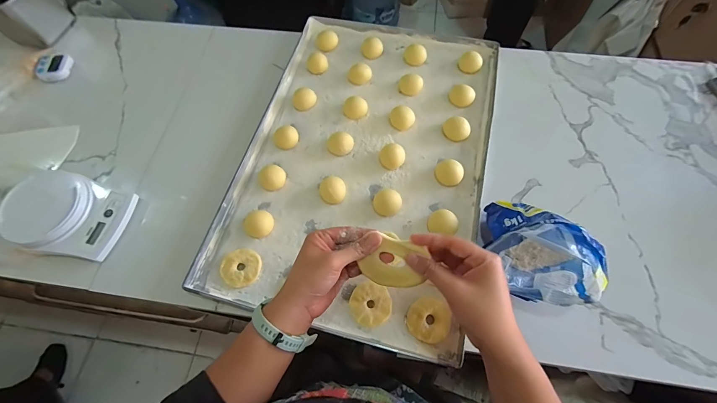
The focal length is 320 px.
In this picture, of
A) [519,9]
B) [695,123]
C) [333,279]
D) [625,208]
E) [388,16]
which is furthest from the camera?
[388,16]

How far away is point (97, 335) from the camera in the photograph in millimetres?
1217

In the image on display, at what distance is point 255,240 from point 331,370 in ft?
1.458

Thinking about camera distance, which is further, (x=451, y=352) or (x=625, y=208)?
(x=625, y=208)

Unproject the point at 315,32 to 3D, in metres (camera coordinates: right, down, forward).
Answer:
(-0.093, -0.367, 0.700)

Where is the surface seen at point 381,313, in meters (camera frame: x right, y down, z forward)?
(0.033, 0.161, 0.465)

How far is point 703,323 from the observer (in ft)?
1.458

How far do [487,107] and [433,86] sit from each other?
0.111 m

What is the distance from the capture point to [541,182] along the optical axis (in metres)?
0.545

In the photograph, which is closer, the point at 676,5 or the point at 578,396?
the point at 578,396

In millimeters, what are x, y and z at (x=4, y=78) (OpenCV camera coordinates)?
(-706, -245, 644)

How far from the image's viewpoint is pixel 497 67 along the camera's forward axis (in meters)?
0.637

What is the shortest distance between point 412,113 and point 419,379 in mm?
647

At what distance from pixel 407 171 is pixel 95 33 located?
0.823 meters

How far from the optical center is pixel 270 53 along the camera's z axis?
27.62 inches

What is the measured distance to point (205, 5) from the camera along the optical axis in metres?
1.540

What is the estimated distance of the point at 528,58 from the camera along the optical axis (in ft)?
2.148

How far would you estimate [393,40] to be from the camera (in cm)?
68.7

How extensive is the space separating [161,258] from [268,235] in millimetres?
217

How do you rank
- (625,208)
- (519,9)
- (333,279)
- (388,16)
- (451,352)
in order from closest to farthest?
(333,279) < (451,352) < (625,208) < (519,9) < (388,16)

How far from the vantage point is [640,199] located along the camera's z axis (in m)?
0.524

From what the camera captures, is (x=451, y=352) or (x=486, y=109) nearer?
(x=451, y=352)

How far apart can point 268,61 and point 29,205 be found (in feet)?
1.596
